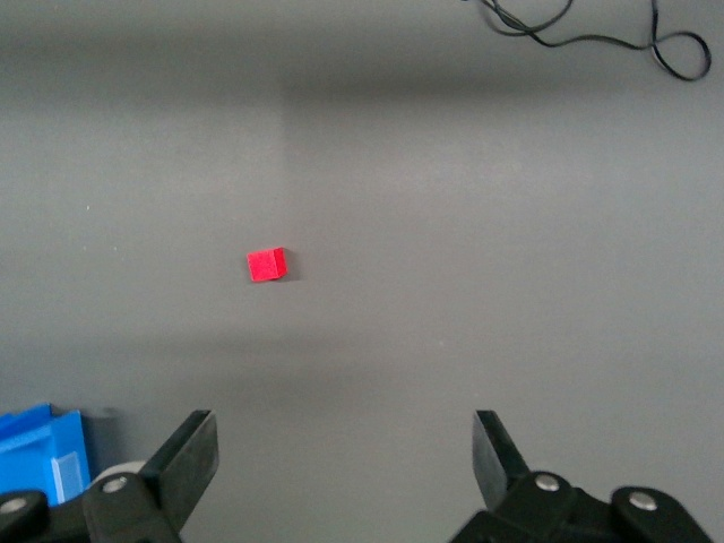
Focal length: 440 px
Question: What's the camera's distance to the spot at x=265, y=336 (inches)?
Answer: 23.5

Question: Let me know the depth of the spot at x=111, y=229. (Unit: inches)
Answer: 23.2

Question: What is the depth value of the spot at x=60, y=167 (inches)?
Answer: 22.9

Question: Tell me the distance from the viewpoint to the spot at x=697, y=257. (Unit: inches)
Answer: 22.0

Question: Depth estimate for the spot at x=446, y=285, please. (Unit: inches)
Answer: 22.8

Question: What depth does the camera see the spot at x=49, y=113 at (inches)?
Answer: 22.6

